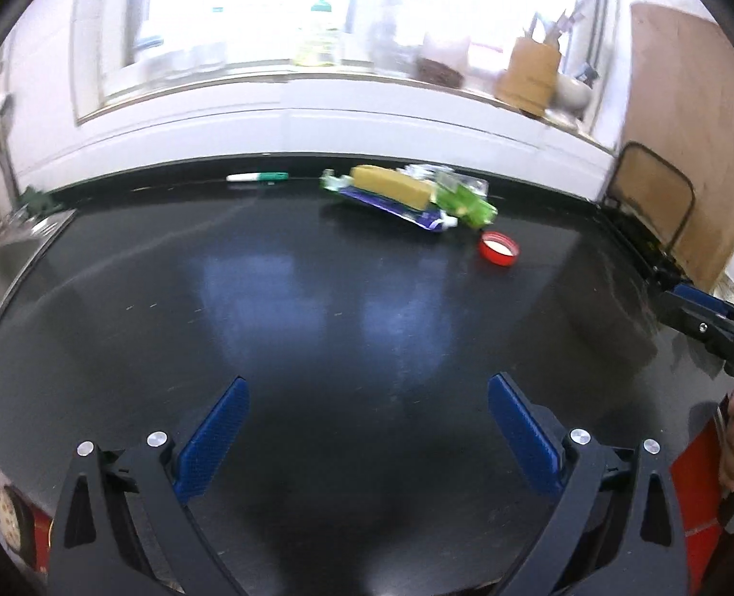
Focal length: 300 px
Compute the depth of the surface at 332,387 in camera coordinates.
20 cm

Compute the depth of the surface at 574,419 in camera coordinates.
19 cm

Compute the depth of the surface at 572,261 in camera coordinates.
37 cm

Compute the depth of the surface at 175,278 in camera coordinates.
26 cm

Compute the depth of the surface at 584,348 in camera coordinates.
25 cm

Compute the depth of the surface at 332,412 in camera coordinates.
19 cm

